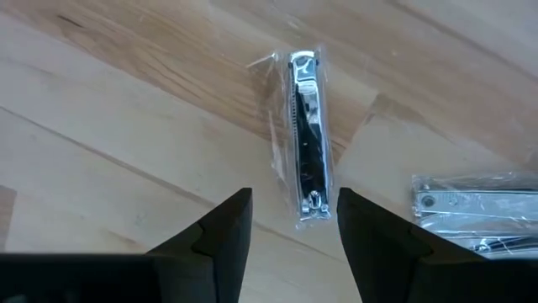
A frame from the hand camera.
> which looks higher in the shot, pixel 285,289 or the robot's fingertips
The robot's fingertips are higher in the shot.
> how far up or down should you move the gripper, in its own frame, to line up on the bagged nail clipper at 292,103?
Shift 32mm up.
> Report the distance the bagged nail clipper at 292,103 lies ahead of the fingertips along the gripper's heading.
Estimated 30mm.
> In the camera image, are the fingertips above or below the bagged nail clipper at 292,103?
In the camera image, the fingertips are below the bagged nail clipper at 292,103.
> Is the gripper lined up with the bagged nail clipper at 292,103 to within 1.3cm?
no
